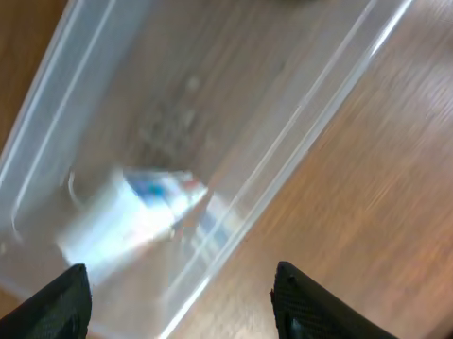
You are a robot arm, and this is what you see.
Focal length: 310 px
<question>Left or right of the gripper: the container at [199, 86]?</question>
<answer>right</answer>
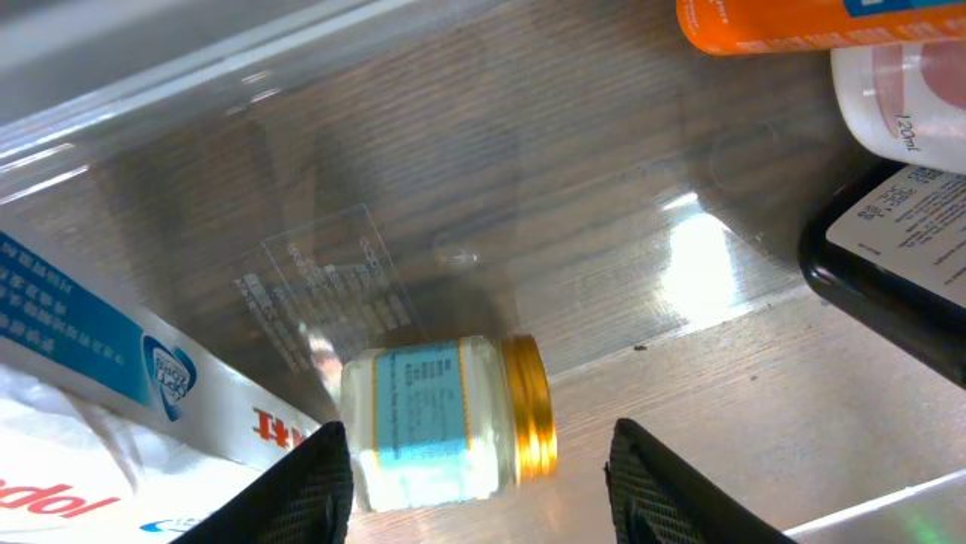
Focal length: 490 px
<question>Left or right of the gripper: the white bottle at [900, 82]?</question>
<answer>right</answer>
